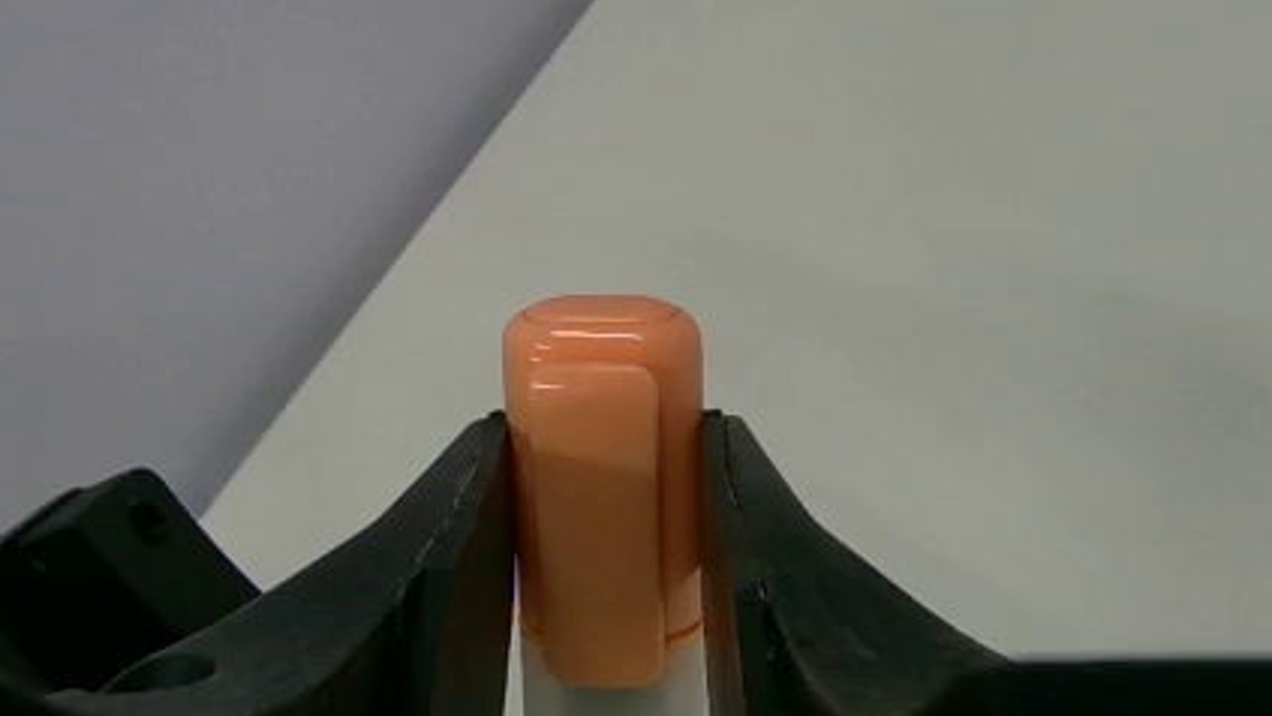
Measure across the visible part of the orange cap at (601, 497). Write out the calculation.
Physical span ≈ 4.8 cm
Endpoints: (601, 296), (601, 684)
Apparent span = 684 - 296 = 388 px
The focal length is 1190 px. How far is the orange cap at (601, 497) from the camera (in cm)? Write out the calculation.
Distance = focal length × physical span / apparent span = 1190 × 4.8 / 388 = 14.7 cm
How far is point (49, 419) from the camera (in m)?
0.560
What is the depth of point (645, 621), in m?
0.145
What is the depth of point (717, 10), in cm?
56.2
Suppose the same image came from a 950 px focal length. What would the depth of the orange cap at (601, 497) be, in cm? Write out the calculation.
Distance = focal length × physical span / apparent span = 950 × 4.8 / 388 = 11.8 cm
